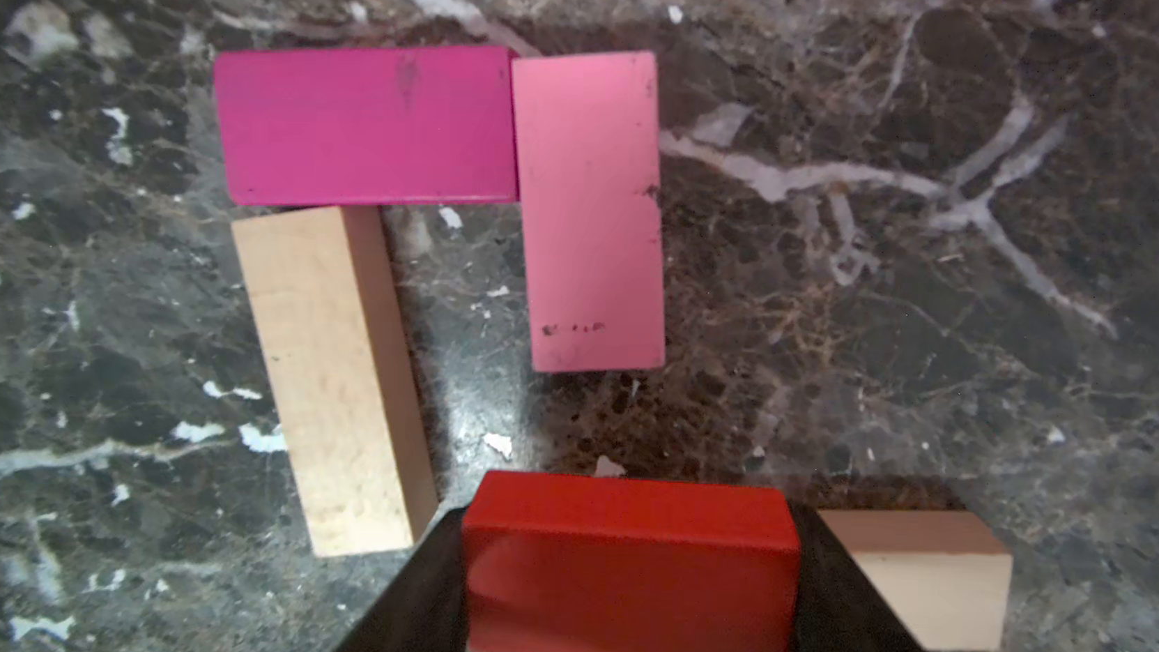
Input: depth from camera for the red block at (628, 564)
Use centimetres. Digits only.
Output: 8.0
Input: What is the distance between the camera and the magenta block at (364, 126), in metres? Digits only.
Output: 0.094
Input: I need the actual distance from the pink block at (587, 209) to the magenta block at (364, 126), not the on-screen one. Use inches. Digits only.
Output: 1.9
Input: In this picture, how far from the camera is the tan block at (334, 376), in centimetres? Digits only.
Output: 10.3
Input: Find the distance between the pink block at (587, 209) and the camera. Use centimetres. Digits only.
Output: 9.6
